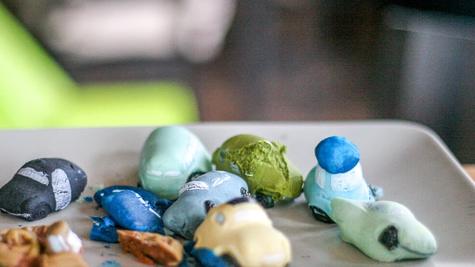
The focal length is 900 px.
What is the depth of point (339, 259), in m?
0.325
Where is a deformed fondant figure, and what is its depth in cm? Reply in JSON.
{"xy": [382, 230], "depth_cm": 31.8}
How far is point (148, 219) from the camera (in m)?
0.346
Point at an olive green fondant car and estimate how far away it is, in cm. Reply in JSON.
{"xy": [260, 168], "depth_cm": 36.8}
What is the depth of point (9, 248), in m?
0.306
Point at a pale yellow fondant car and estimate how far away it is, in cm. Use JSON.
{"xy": [243, 236], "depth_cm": 30.7}
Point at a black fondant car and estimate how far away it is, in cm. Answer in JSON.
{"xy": [41, 188], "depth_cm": 35.5}
